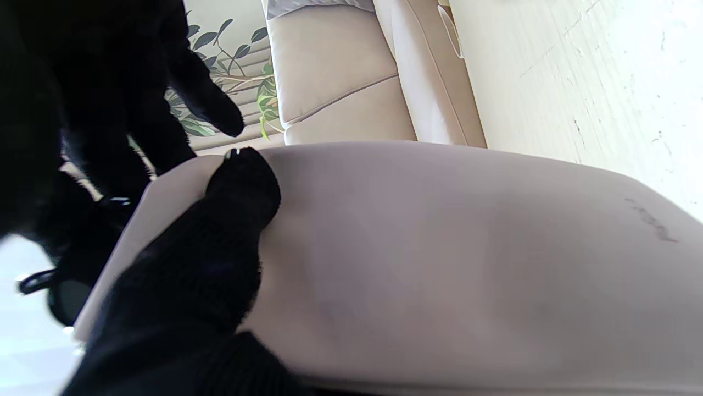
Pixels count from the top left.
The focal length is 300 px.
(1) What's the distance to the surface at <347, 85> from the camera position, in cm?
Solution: That's 49.7 centimetres.
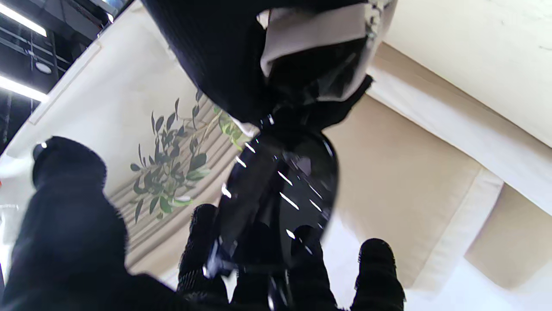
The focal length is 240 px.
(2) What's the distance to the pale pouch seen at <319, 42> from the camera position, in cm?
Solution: That's 9.8 centimetres.
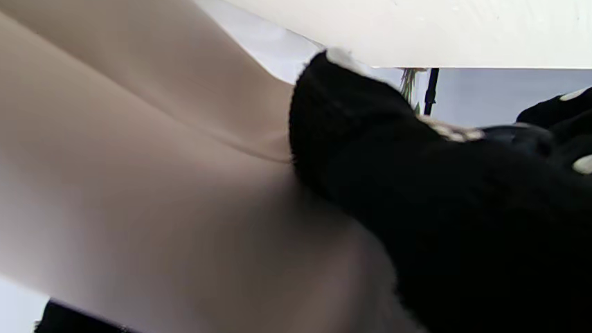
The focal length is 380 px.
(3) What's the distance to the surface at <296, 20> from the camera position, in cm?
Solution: That's 58.6 centimetres.
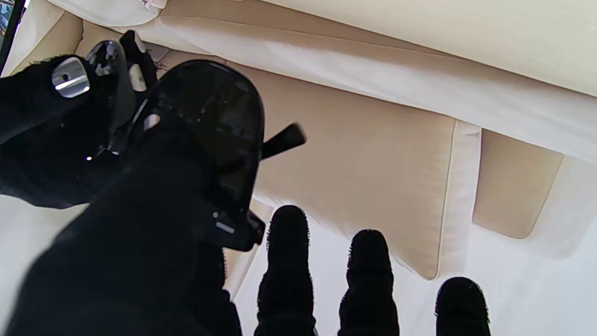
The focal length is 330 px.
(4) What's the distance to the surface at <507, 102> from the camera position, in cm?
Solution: That's 40.4 centimetres.
